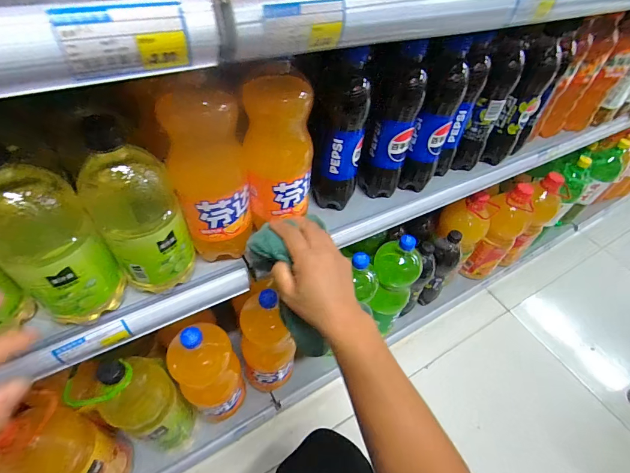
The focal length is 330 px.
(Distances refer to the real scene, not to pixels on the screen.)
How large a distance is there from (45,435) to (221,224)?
36.6 cm

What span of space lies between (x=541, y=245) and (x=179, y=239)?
1189 mm

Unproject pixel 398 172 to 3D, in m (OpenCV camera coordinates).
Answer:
(0.129, -0.099, 0.520)

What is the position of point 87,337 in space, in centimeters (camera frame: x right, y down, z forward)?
(-24.9, 11.1, 36.7)

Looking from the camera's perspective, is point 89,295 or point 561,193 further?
point 561,193

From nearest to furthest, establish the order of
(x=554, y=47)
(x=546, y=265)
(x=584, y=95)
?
(x=554, y=47)
(x=584, y=95)
(x=546, y=265)

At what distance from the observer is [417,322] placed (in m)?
0.92

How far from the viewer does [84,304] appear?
34.1cm

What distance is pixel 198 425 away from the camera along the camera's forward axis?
2.227 ft

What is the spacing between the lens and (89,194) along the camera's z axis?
0.30 metres

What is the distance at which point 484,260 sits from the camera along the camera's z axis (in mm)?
912

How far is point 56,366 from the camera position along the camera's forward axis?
0.36 metres

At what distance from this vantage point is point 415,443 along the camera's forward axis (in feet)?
1.02

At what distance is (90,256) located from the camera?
320 millimetres

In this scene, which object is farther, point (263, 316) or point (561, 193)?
point (561, 193)

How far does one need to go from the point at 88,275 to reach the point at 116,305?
71 millimetres

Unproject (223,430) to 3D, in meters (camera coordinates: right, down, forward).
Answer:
(-0.189, 0.401, 0.691)

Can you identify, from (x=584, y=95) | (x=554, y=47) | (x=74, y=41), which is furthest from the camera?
(x=584, y=95)

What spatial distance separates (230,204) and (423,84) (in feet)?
0.94

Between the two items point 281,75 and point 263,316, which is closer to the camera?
point 281,75

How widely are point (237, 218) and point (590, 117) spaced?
31.95 inches

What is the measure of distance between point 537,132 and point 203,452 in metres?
0.96

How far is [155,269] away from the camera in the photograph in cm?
36.0
